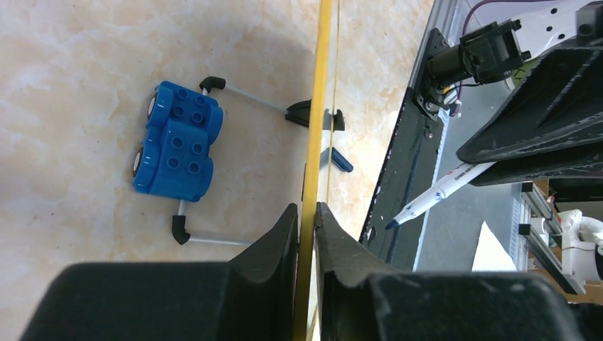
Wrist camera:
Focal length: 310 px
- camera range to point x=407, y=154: 498 mm
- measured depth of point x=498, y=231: 686 mm
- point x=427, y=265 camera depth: 489 mm
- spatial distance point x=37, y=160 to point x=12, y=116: 32 mm
